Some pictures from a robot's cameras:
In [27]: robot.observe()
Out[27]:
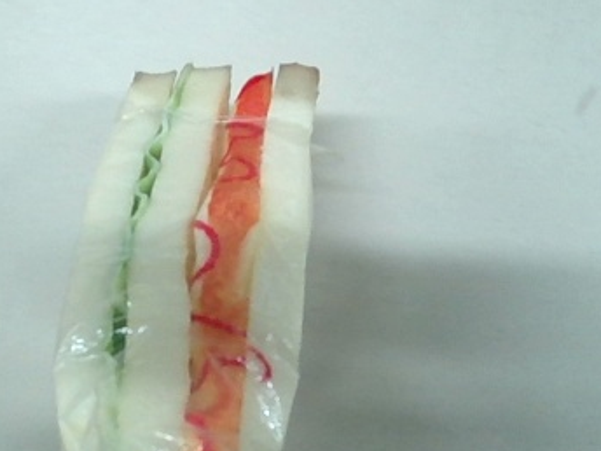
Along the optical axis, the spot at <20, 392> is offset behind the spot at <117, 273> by 10.6cm.
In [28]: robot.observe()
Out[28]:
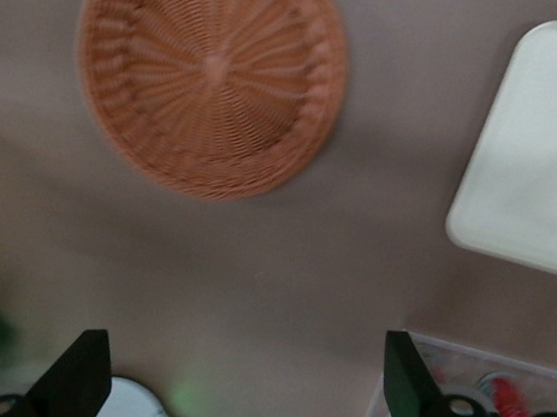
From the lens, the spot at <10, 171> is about 63.8cm away.
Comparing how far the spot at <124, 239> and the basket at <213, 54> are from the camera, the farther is the spot at <124, 239>.
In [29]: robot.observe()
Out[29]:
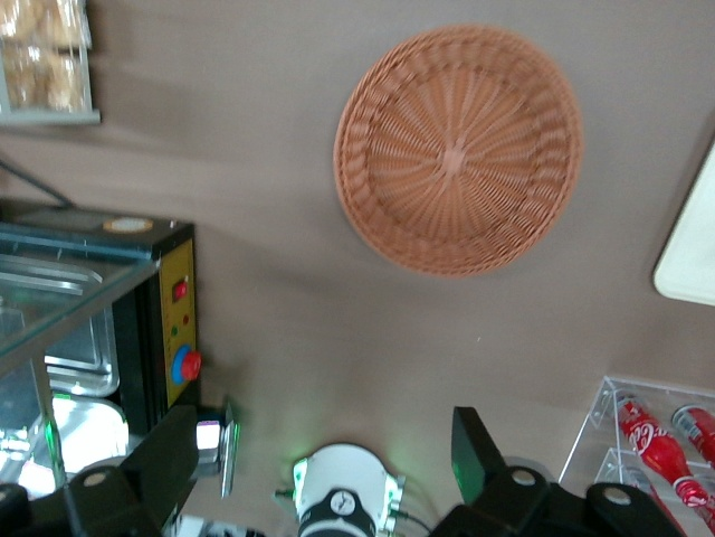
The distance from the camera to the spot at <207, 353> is 71.0cm.
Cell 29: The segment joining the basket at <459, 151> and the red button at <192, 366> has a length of 48.2cm.
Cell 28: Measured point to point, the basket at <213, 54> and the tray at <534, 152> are 38.1cm apart.
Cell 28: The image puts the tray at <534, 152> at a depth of 51.7cm.
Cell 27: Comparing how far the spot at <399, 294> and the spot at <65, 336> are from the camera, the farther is the spot at <399, 294>.
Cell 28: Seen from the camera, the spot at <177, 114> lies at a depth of 56.0cm.
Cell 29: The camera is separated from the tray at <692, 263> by 58.7cm.
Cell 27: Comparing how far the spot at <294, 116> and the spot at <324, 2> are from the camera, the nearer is the spot at <294, 116>.
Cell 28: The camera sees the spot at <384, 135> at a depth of 54.0cm.
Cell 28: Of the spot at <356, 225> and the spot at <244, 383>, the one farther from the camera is the spot at <244, 383>.
